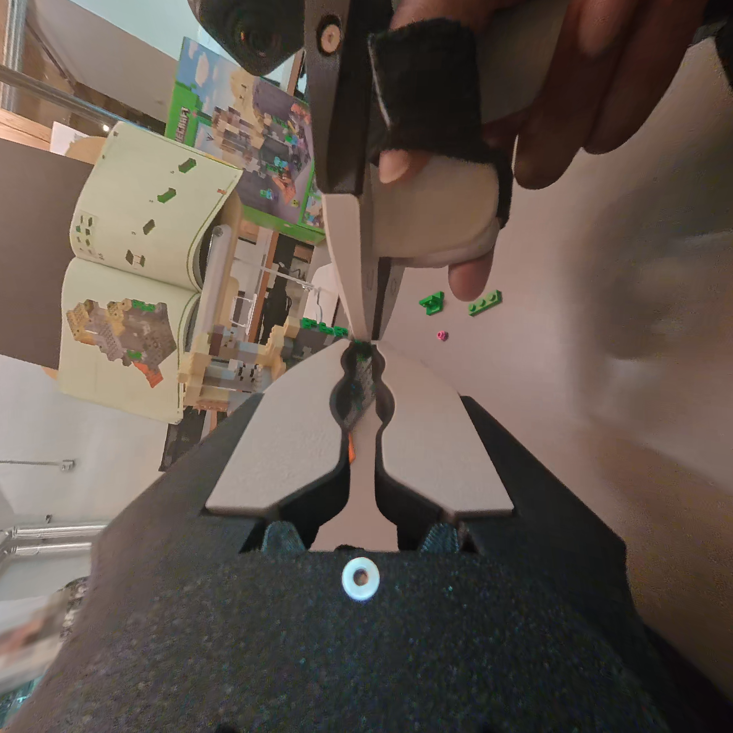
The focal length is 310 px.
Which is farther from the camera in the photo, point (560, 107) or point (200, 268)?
point (200, 268)

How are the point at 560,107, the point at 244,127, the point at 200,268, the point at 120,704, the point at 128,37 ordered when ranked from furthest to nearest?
the point at 128,37 → the point at 244,127 → the point at 200,268 → the point at 560,107 → the point at 120,704

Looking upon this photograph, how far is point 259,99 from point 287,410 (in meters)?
0.60

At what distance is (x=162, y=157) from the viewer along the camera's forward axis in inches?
15.87

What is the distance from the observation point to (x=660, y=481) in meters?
0.12

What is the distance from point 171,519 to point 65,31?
19.869ft

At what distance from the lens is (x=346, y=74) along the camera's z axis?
0.09 meters

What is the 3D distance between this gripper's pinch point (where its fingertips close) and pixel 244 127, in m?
0.53

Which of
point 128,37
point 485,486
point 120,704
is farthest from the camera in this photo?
point 128,37

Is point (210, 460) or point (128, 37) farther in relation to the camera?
point (128, 37)

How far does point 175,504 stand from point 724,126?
8.79 inches

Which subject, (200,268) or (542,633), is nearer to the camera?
(542,633)

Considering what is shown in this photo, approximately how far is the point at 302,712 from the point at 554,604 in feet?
0.12

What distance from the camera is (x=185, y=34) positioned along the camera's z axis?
3.49 m

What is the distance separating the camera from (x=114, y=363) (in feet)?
1.41

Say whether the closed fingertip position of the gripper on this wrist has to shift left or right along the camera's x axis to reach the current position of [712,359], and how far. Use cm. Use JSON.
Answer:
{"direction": "right", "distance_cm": 12.6}

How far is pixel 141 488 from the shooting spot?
421.4 cm

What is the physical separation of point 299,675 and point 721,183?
0.646 ft

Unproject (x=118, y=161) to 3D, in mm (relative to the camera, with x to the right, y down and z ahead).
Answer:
(-323, -267, 400)

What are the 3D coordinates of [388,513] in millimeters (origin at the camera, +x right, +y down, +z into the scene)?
(5, 35, 74)

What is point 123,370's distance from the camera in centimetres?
43.3

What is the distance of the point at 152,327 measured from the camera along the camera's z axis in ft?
1.35

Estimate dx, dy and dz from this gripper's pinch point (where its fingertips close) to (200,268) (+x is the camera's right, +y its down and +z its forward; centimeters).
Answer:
(-22.5, -12.4, 27.4)

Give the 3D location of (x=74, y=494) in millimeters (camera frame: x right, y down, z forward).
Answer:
(-3694, 1624, 3887)

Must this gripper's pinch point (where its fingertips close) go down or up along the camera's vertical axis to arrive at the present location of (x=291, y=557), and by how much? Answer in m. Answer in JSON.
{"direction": "down", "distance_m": 0.041}

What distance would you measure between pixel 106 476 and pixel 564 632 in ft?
17.71

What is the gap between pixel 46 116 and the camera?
3548 mm
